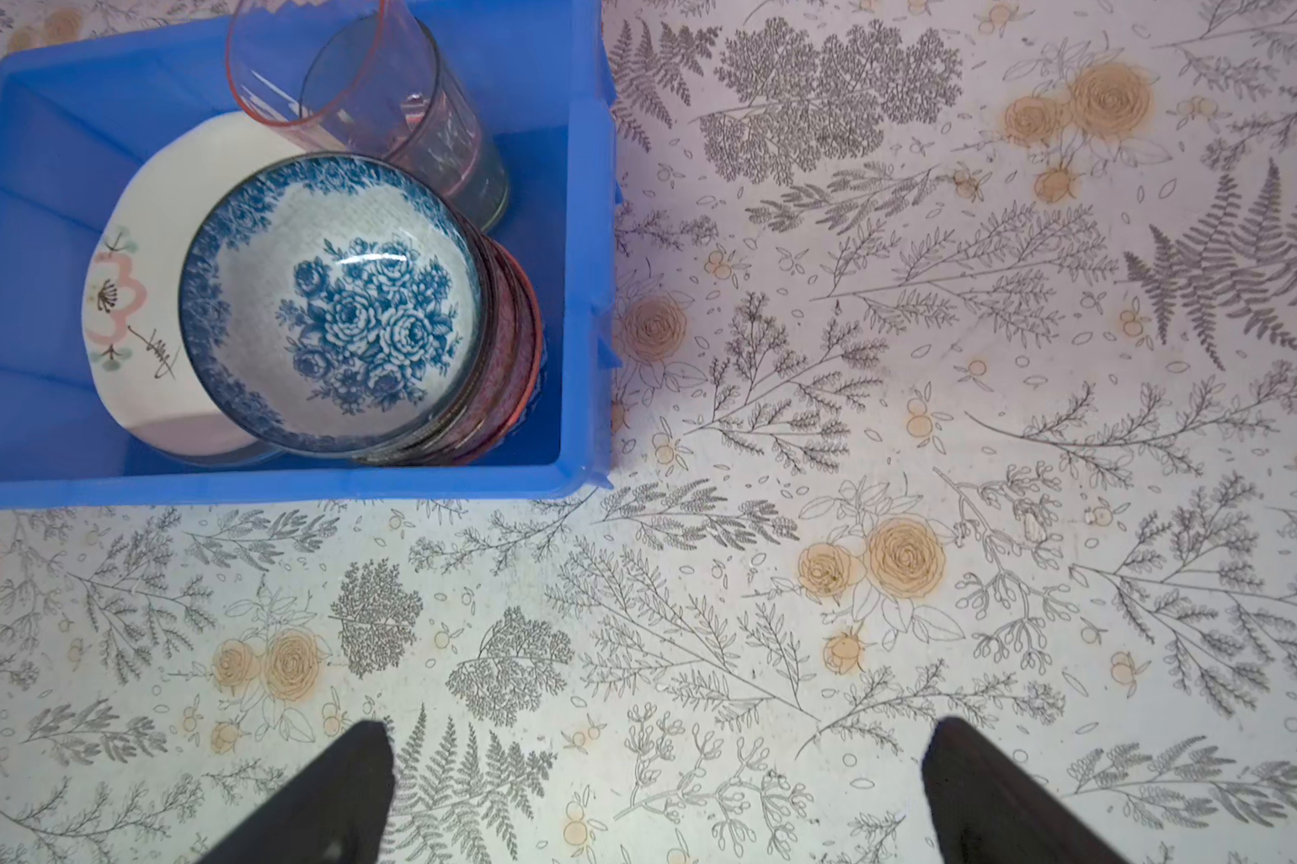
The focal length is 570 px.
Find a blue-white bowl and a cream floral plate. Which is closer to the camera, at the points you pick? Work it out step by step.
Blue-white bowl: at (328, 274), depth ~ 26.7 cm
Cream floral plate: at (149, 387), depth ~ 34.7 cm
Compare the depths: 26.7 < 34.7
Answer: blue-white bowl
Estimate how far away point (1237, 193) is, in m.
0.298
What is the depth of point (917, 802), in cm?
27.7
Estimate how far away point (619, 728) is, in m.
0.306
